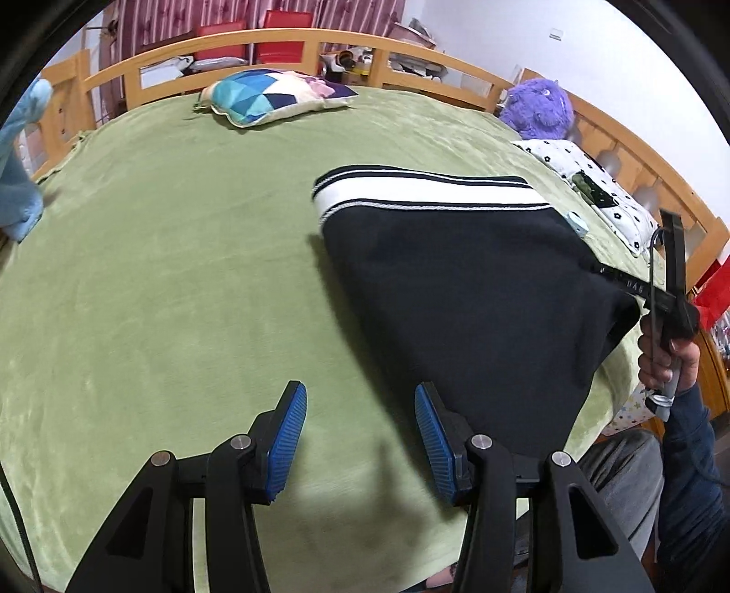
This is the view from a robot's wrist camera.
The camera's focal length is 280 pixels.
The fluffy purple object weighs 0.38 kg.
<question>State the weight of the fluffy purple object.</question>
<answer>0.38 kg</answer>
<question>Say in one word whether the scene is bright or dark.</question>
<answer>Bright</answer>
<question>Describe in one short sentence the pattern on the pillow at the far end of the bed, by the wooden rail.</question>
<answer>It has a geometric pattern of multicoloured angular patches.</answer>
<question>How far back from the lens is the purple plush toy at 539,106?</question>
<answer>31.5 inches</answer>
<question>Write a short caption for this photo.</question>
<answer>Folded black garment on a green bed</answer>
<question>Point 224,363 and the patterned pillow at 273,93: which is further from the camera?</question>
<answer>The patterned pillow at 273,93</answer>
